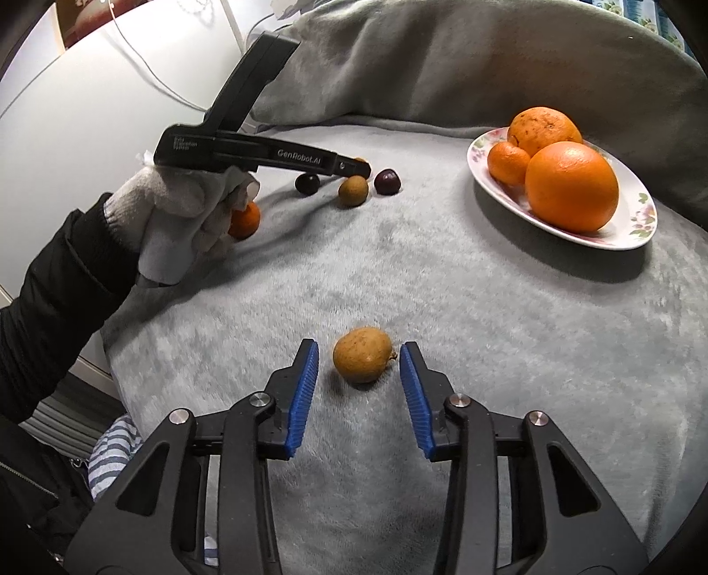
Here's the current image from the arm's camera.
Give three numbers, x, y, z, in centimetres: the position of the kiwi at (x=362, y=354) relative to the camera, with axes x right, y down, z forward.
(0.3, 3.3, 11.6)
